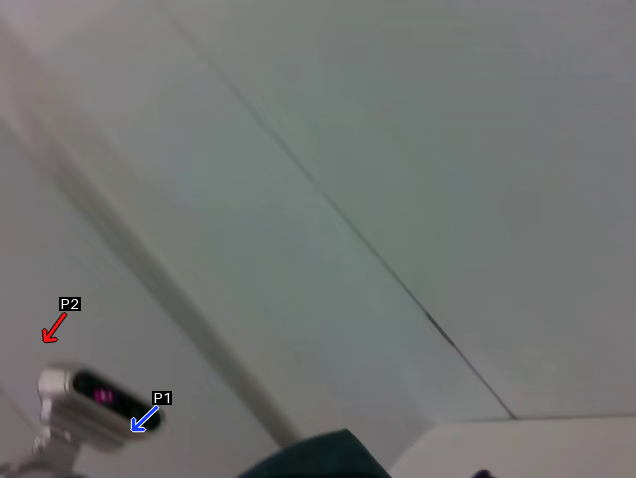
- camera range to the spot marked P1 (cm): 41.3
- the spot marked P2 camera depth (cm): 113.5
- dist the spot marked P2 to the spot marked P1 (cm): 82.4
